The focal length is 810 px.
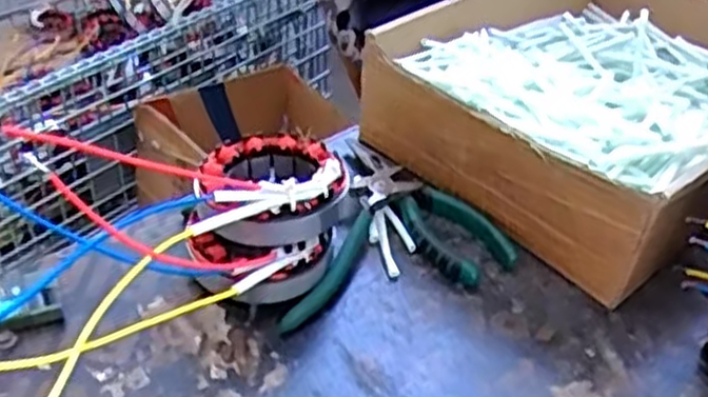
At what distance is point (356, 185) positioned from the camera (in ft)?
1.779

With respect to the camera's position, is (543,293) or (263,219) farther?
(543,293)

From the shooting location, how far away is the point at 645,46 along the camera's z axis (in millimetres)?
668

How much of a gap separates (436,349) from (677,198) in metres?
0.163

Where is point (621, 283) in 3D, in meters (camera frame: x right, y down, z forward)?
(0.164, 0.052, 0.491)

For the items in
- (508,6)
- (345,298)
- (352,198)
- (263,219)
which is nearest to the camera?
(263,219)

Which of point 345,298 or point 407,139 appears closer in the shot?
point 345,298

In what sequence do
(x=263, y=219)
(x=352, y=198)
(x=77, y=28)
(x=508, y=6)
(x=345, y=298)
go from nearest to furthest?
(x=263, y=219) → (x=345, y=298) → (x=352, y=198) → (x=508, y=6) → (x=77, y=28)

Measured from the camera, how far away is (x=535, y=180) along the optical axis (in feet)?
1.622

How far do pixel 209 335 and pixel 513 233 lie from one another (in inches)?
8.30

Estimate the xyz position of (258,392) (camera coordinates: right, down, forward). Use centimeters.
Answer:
(-5.0, 10.2, 43.4)

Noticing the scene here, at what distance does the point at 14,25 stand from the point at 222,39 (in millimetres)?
755

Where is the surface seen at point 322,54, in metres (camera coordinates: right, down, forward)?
(-0.054, -0.255, 1.430)

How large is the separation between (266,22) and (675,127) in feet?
2.852

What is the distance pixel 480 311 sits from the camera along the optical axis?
19.31 inches

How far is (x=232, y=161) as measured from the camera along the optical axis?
490 millimetres

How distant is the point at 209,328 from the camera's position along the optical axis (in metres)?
0.462

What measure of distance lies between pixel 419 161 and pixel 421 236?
0.073 metres

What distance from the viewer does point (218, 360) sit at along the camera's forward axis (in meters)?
0.446

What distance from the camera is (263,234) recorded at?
0.443 metres

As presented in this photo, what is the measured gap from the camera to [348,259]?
50.7 cm

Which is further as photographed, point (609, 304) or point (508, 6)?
point (508, 6)

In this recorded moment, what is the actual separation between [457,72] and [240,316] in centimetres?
23.7
